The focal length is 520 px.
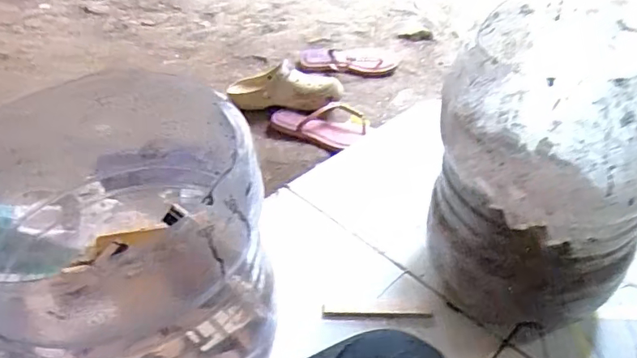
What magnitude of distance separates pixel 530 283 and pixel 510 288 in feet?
0.075

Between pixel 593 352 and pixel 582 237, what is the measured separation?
0.191m

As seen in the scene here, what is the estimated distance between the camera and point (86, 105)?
47.28 inches

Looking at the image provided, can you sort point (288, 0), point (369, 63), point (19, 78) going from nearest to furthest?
point (369, 63), point (19, 78), point (288, 0)

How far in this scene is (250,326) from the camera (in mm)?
525

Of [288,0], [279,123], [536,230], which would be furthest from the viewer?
[288,0]

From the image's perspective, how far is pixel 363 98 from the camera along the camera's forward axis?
1144 millimetres

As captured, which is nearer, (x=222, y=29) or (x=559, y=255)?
(x=559, y=255)

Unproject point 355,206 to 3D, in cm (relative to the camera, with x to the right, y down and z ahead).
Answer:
(6.7, 4.8, 90.9)

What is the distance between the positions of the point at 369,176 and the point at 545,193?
0.488 meters

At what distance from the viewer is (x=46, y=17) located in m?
1.483

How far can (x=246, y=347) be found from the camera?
0.511 m

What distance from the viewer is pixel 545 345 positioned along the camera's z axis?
1.958 feet

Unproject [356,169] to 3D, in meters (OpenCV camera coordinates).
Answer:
(0.068, -0.016, 0.907)

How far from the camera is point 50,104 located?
126.9 cm

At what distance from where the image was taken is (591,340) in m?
0.579

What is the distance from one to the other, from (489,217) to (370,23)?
0.930m

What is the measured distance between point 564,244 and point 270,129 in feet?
2.240

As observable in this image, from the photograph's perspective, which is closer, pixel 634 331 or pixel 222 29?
pixel 634 331

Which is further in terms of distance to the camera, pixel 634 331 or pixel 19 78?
pixel 19 78

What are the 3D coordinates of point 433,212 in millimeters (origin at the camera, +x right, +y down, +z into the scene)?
(138, 40, 603)

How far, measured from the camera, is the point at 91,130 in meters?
1.115

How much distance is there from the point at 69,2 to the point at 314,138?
103.0 centimetres
